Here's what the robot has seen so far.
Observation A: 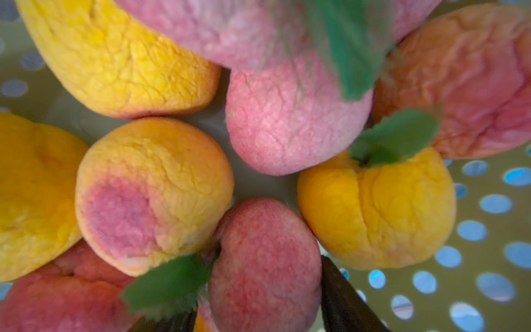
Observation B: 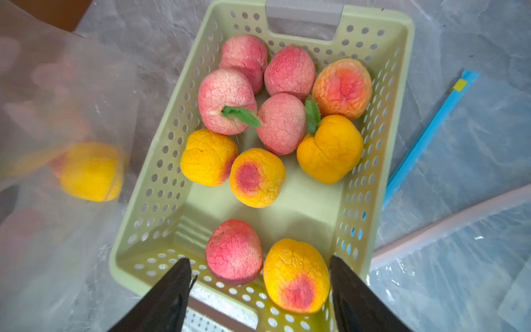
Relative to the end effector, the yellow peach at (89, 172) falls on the left.
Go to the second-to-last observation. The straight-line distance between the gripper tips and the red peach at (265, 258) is 3.2 cm.
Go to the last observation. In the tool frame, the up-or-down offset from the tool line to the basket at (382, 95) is 6.1 cm up.
